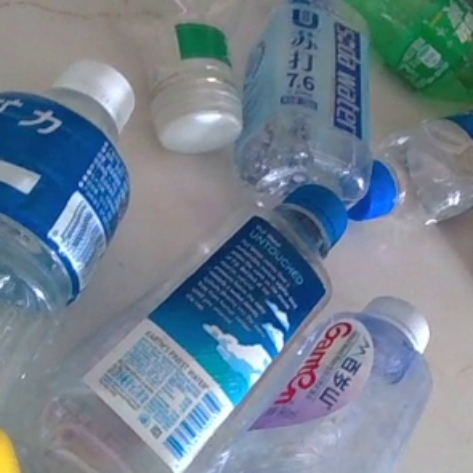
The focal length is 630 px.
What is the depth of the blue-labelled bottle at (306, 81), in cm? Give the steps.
Physical span ≈ 6.1 cm
Opposite edges: (245, 79), (368, 84)
Span in the image = sqrt((368 - 245)^2 + (84 - 79)^2) = 123 px
Depth = focal length * physical span / span in the image = 630 * 6.1 / 123 = 31.2 cm
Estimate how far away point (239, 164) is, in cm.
29.6
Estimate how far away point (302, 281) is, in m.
0.231
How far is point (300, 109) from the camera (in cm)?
27.7
